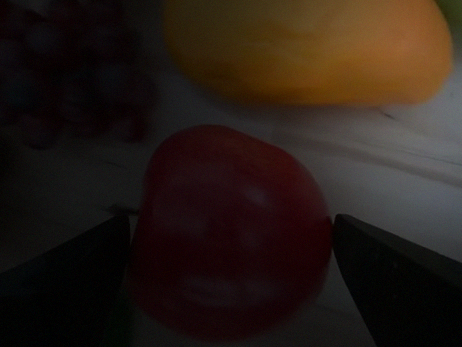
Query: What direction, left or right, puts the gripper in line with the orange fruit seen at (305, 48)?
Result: right
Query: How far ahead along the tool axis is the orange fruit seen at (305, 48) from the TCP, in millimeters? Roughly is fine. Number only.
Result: 24
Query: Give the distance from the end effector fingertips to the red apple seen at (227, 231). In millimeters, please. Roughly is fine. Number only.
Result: 16
